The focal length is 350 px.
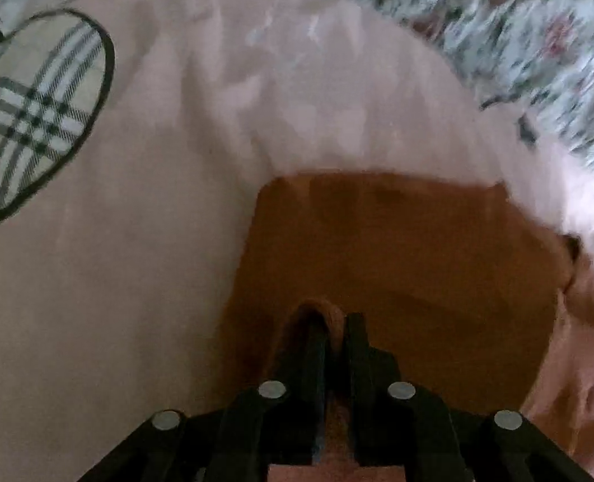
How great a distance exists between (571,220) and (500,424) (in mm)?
353

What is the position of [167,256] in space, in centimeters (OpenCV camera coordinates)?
(-5.8, 0.7, 14.7)

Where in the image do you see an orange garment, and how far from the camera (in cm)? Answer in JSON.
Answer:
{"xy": [398, 261], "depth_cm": 17.4}

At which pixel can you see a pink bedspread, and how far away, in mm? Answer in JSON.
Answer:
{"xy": [62, 278], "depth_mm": 127}

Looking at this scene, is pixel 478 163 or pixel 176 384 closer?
pixel 176 384

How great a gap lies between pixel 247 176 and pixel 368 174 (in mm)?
68

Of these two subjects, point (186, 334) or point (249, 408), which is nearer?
point (249, 408)

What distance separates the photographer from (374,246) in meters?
0.173

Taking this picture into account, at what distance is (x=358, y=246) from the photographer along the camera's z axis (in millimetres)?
170

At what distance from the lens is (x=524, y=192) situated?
25.2 centimetres

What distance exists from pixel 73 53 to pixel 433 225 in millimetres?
235

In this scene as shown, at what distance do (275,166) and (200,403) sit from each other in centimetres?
12.0

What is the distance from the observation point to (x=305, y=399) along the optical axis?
7.4cm

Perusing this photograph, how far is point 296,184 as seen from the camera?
6.61 inches

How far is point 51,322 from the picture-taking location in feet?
0.389

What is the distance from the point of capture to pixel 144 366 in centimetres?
12.9

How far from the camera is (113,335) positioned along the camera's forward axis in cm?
12.8

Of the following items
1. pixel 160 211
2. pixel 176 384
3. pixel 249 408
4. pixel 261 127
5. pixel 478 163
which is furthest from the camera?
pixel 478 163

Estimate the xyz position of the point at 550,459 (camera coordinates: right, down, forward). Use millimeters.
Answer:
(48, 44, 44)
